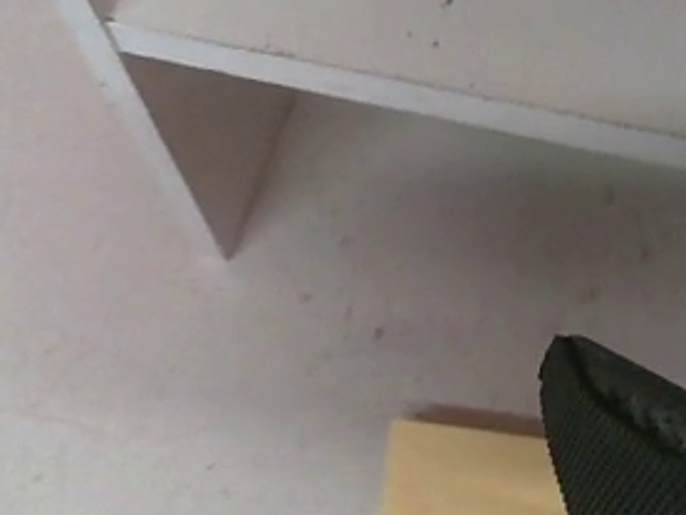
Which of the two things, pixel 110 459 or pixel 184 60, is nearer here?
pixel 184 60

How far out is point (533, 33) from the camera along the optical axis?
0.626ft

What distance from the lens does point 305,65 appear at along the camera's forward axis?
0.20 m

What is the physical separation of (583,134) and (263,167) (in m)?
0.15

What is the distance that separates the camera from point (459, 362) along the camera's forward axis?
293mm

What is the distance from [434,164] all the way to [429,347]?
62mm

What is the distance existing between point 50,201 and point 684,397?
0.26m

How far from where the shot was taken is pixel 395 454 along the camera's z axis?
0.897 ft

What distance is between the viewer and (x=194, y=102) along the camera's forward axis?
0.848 feet

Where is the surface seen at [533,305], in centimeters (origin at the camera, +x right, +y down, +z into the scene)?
(5.6, 1.4, 29.8)

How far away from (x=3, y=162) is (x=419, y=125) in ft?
0.48

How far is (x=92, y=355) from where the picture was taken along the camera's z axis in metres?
0.31

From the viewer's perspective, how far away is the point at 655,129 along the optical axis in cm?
18.0

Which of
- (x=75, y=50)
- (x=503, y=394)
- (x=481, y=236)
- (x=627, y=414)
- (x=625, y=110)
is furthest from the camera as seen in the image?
(x=75, y=50)

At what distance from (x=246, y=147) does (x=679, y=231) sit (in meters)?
0.13

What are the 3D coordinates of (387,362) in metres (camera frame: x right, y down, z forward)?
(0.013, 0.031, 0.296)

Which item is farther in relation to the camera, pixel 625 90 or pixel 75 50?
pixel 75 50

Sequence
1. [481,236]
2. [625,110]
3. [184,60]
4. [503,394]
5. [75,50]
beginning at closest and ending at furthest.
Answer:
[625,110] < [184,60] < [503,394] < [481,236] < [75,50]

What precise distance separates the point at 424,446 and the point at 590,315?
0.07 m

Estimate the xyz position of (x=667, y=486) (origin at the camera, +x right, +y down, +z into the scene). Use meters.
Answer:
(0.035, 0.025, 0.111)

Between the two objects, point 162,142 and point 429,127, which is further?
point 429,127

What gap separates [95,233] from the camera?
325mm

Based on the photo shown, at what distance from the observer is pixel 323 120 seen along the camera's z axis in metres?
0.33
